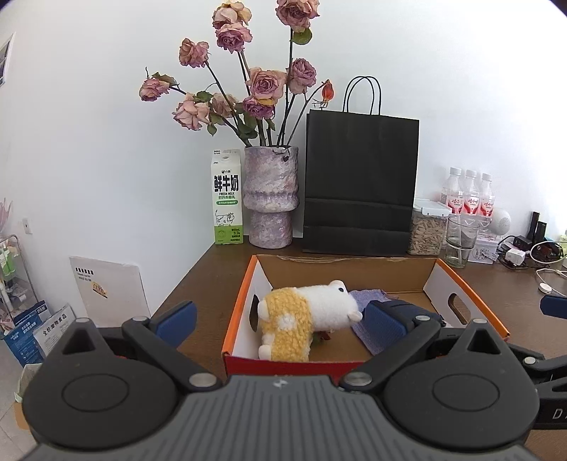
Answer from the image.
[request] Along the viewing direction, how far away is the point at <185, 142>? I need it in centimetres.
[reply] 68.4 cm
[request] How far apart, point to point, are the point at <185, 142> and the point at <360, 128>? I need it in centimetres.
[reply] 47.2 cm
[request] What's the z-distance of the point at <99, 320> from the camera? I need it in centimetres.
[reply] 98.9 cm
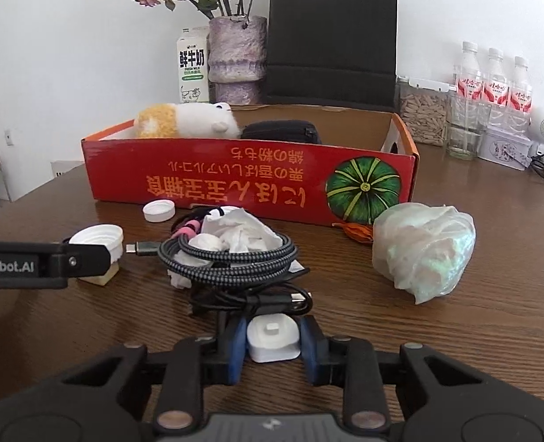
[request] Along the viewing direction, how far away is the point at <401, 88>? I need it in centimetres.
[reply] 54.7 cm
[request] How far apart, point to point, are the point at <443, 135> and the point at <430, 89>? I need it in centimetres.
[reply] 9.1 cm
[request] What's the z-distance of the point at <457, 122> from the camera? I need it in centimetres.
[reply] 50.3 cm
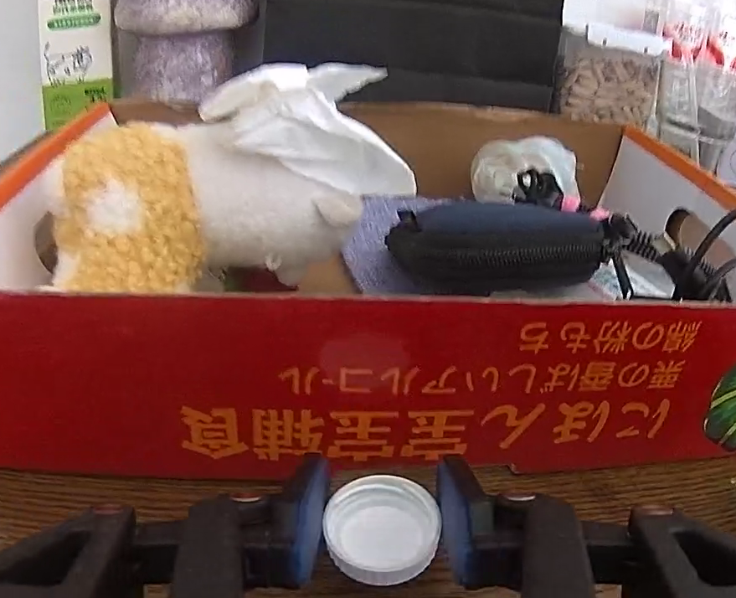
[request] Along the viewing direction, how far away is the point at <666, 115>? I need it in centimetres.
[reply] 52.0 cm
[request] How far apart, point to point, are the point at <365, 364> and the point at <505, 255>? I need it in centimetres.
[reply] 6.6 cm
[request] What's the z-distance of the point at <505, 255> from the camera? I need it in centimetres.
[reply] 20.0 cm
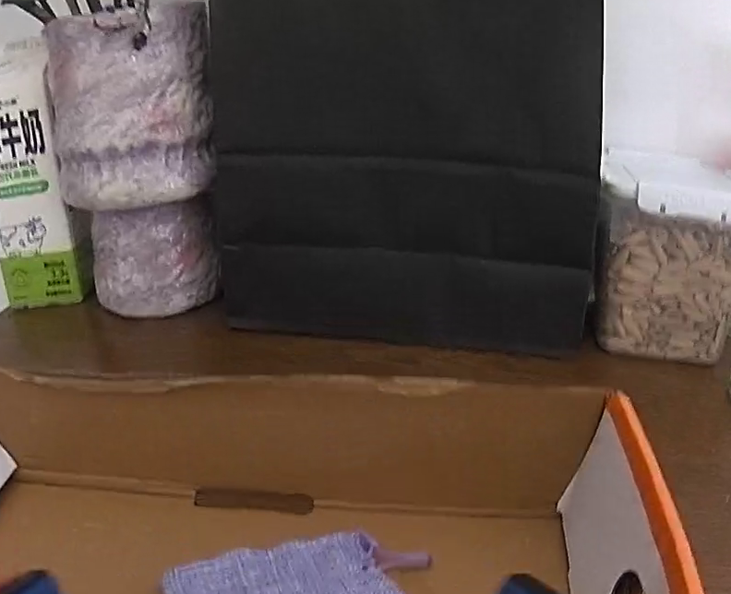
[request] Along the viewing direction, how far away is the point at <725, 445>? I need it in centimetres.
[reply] 36.7 cm
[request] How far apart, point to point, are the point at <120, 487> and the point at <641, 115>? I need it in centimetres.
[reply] 45.1 cm
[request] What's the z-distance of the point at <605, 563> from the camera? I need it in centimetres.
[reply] 24.2 cm
